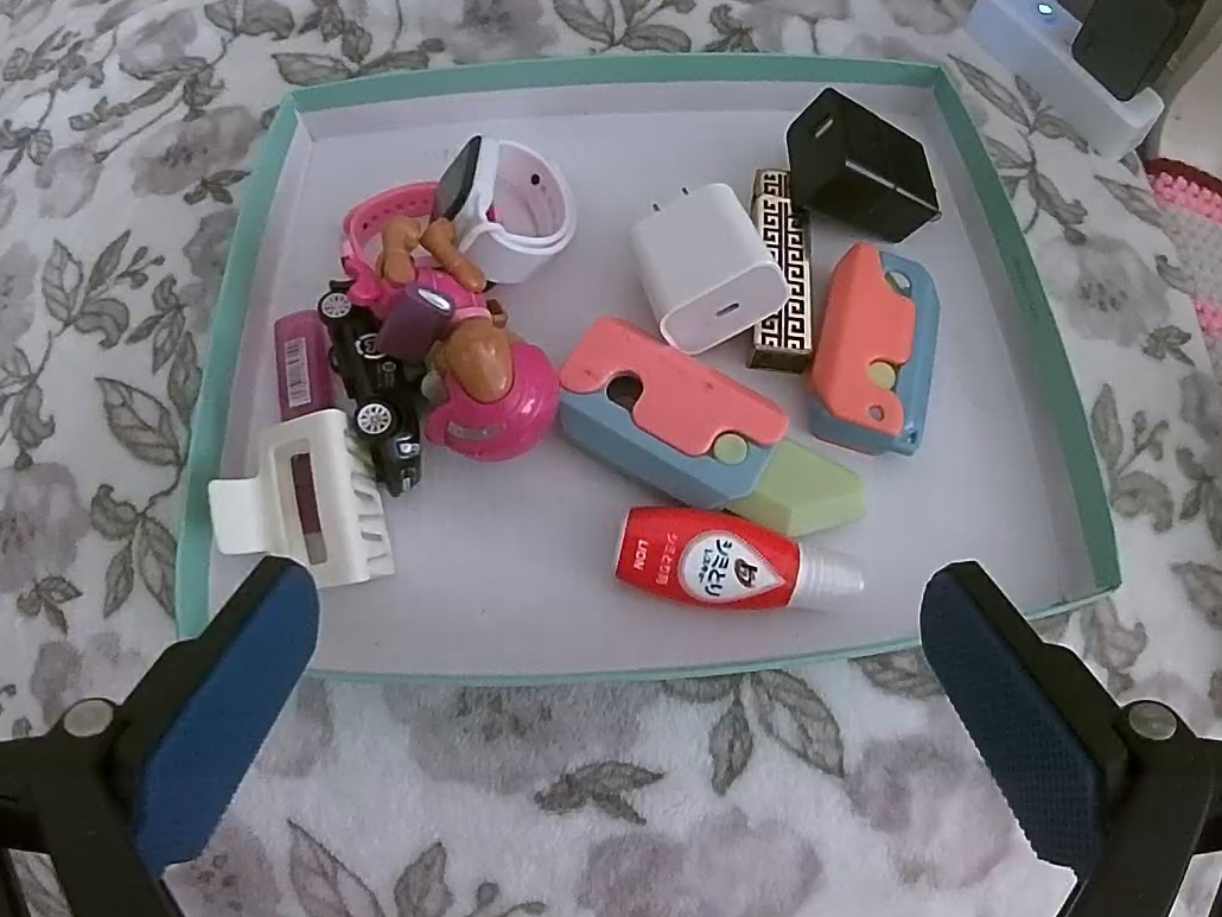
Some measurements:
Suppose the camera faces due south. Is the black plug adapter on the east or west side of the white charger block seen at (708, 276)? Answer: west
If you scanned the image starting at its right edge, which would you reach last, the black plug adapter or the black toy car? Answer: the black toy car
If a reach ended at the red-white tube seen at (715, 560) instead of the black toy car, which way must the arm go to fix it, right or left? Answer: left
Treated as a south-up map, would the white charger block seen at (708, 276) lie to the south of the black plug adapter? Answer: no
